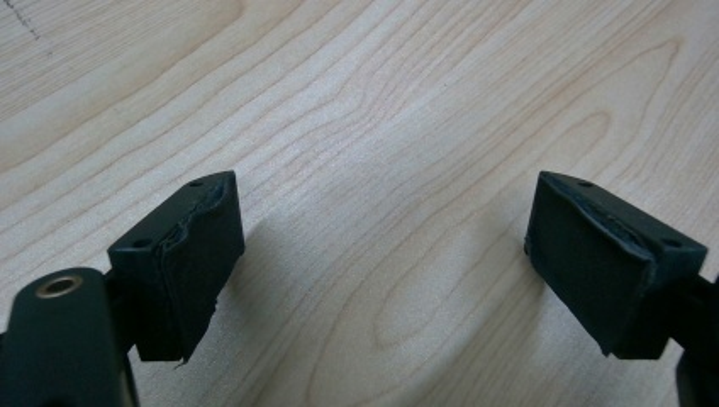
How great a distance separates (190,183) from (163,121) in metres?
0.048

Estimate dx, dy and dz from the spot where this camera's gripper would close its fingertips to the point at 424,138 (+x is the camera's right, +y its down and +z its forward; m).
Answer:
(0.011, -0.023, 0.006)

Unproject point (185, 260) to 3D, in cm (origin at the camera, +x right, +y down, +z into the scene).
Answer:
(-3.1, 1.0, 6.6)

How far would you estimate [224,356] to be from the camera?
0.297ft

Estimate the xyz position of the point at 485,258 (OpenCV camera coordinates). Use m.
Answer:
(0.035, 0.015, 0.102)

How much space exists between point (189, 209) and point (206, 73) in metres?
0.074

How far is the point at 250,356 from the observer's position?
9.1cm

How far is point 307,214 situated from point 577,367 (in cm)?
8.0

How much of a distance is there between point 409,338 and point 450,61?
0.094 m

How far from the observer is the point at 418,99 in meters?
0.124

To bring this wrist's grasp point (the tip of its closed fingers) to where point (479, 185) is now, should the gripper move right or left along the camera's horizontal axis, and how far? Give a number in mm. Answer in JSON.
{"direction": "right", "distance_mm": 26}

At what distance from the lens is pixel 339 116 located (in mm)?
120

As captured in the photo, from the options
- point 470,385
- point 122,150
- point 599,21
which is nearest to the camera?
point 470,385

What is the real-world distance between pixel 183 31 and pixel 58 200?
7.2 cm

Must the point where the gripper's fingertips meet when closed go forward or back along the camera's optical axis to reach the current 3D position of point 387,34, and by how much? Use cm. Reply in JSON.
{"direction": "forward", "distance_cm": 2.3}

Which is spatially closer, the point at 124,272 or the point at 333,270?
the point at 124,272

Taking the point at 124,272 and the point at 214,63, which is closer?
the point at 124,272

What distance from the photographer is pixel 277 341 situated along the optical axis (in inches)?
3.63

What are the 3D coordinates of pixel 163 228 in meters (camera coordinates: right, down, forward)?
(-0.035, 0.004, 0.065)

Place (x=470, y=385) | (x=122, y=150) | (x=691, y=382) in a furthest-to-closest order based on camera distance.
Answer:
(x=122, y=150) > (x=470, y=385) > (x=691, y=382)

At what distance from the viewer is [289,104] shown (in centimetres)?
12.2

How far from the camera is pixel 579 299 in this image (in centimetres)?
7.4

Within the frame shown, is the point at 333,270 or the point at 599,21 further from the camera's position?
the point at 599,21

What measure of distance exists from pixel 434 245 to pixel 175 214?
0.066 metres

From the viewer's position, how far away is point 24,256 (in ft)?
0.327

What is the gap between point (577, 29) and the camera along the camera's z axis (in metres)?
0.138

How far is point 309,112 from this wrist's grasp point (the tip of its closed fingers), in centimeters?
4.2
